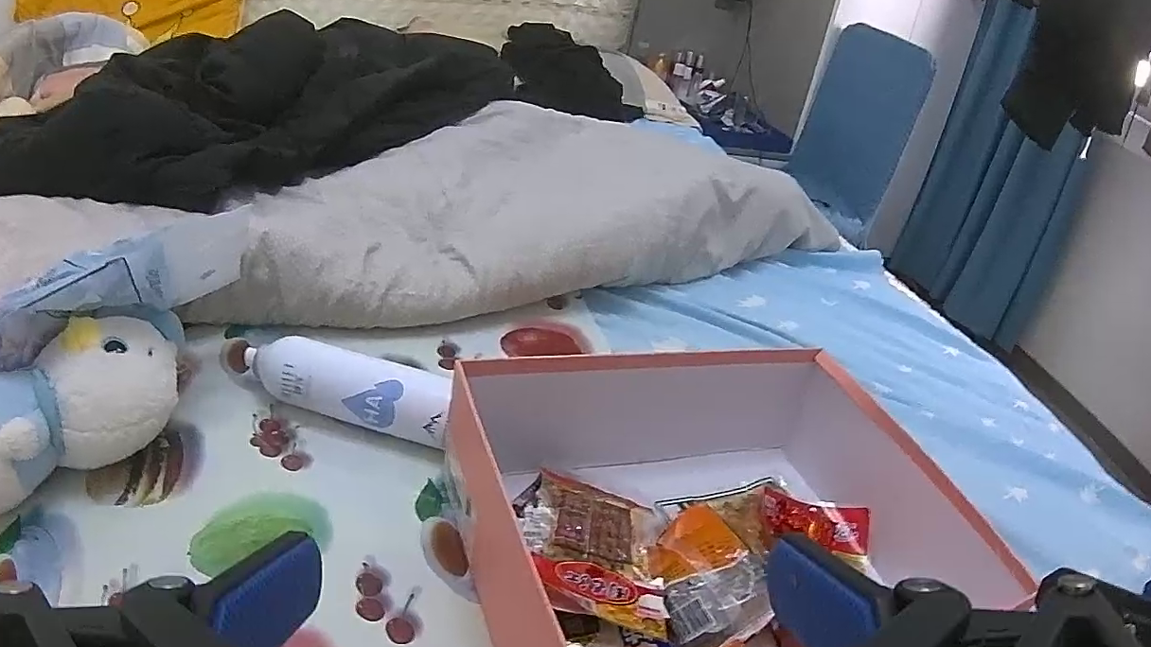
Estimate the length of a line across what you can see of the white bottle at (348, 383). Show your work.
Actual size ≈ 5.8 cm
Edge pixels: (339, 421), (356, 353)
Apparent size = √((356 − 339)² + (421 − 353)²) = 70 px
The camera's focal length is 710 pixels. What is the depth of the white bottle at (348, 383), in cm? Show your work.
Distance = focal length × actual size / apparent size = 710 × 5.8 / 70 = 58.8 cm
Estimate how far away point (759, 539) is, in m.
0.533
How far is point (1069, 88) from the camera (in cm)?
116.0
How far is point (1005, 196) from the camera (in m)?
1.998
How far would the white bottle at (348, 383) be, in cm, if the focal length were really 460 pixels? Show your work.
Distance = focal length × actual size / apparent size = 460 × 5.8 / 70 = 38.1 cm
